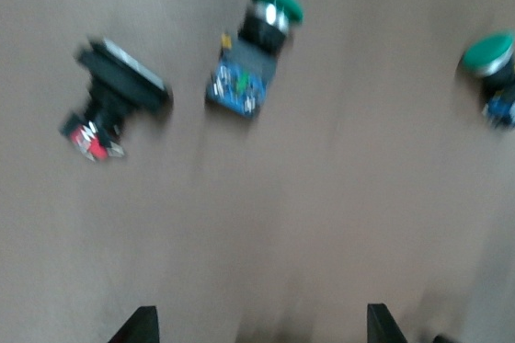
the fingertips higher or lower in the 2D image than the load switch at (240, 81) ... Lower
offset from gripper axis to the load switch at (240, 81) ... Left by 1.6 cm; up by 11.3 cm
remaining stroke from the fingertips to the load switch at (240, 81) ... 6.3 cm
